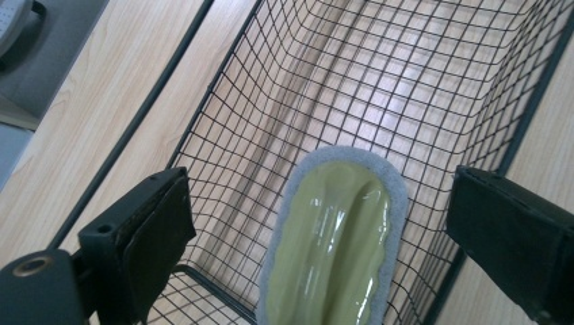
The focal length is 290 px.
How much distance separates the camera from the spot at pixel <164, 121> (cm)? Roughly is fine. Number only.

27

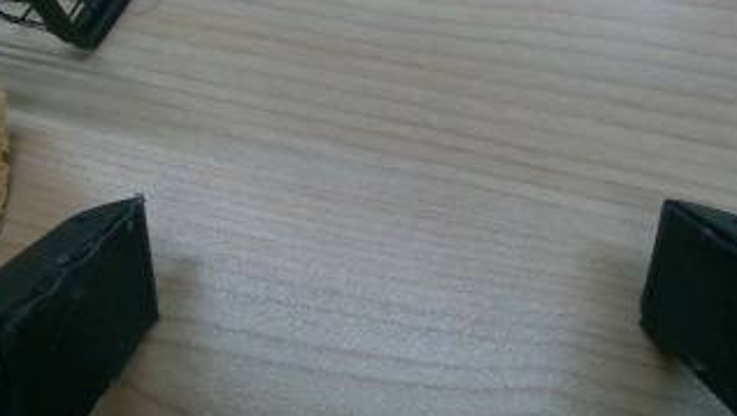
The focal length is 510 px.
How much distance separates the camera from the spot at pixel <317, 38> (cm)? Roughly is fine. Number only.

12

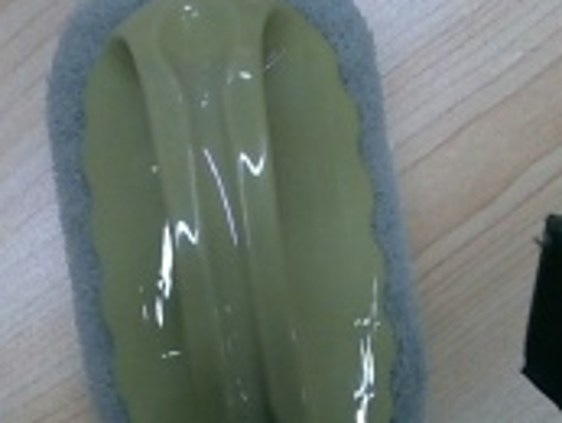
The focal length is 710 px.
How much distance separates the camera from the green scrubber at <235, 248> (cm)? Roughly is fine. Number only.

13

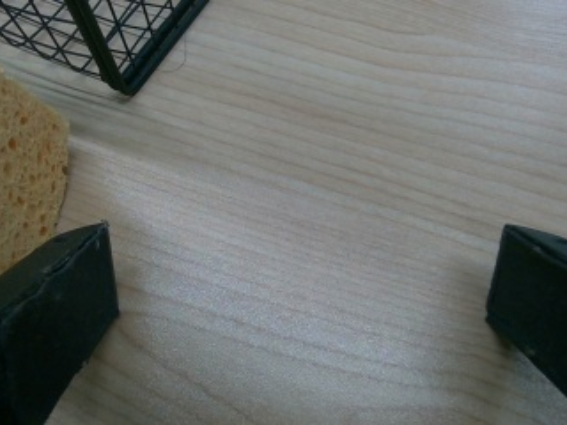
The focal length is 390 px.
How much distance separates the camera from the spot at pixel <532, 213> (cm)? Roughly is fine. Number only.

11

